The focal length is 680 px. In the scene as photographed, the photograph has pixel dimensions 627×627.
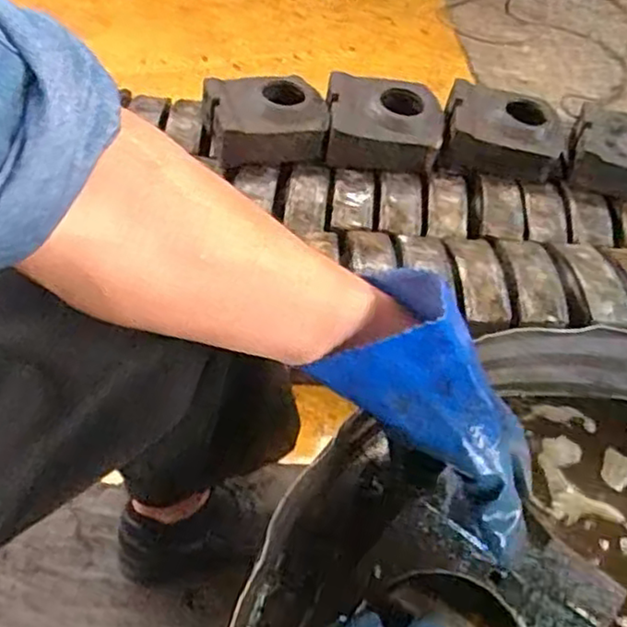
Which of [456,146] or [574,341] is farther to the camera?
[456,146]

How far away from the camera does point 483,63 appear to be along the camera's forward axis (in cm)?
184.9

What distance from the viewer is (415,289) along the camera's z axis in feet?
1.344

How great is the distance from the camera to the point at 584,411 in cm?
64.1

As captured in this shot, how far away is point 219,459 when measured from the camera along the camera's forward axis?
712 millimetres

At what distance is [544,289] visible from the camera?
95.7cm

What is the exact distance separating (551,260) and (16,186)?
87.9 centimetres

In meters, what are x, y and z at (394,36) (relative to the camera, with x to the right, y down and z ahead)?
(0.240, -0.826, 1.951)

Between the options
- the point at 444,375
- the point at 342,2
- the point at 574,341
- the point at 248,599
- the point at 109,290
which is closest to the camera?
the point at 109,290

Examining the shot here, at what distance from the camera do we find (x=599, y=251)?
103.9 centimetres

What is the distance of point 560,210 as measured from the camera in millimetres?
1090

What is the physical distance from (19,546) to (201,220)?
64.0 cm

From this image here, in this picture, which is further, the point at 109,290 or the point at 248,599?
the point at 248,599

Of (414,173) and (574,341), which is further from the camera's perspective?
(414,173)

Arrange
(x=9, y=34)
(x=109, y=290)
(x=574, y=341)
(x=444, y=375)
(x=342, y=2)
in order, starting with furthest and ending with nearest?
(x=342, y=2) → (x=574, y=341) → (x=444, y=375) → (x=109, y=290) → (x=9, y=34)

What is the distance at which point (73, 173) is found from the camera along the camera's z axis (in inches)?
11.79

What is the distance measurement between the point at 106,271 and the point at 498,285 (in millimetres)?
699

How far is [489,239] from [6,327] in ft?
2.637

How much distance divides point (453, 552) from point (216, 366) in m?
0.321

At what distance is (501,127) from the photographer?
1.094 meters

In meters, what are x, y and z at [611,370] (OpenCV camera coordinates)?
(0.264, 0.047, 0.615)

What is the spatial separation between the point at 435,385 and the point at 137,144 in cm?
21.3

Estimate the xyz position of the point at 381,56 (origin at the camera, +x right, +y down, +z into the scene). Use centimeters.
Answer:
(19.1, -72.6, 185.4)
